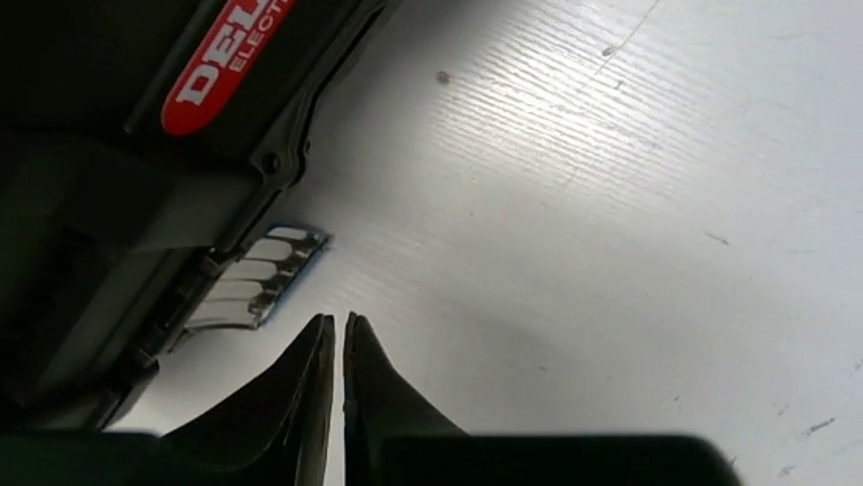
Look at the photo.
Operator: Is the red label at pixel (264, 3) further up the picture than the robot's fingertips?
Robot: yes
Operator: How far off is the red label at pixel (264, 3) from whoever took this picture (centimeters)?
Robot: 16 cm
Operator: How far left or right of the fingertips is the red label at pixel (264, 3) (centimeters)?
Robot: left by 2 cm
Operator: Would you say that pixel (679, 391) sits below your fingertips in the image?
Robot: yes
